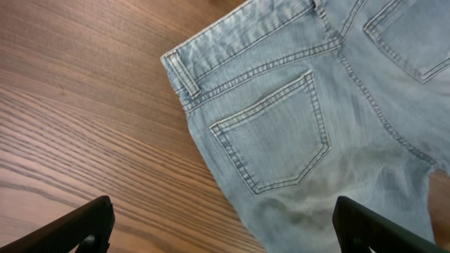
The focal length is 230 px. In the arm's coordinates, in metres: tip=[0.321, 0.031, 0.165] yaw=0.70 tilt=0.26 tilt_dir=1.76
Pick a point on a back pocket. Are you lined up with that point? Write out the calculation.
Back pocket: pixel (272, 137)
Spot straight below the gripper: (205, 120)
Gap right in the image ~ 0.083 m
Gap up in the image ~ -0.023 m
Image right, in the arm's axes = (cos(yaw), sin(yaw)) = (cos(0.70), sin(0.70)) = (0.765, 0.644)
Image up, in the arm's axes = (-sin(yaw), cos(yaw)) = (-0.644, 0.765)
Move = gap right * image right + gap up * image up = 0.083 * (0.765, 0.644) + (-0.023) * (-0.644, 0.765) = (0.078, 0.036) m
Goal = tip + move = (0.321, 0.031) + (0.078, 0.036) = (0.399, 0.067) m
Length of the move = sqrt(0.078**2 + 0.036**2) = 0.086 m
Lined up (within 0.02 m)? 0.086 >= 0.02, so no
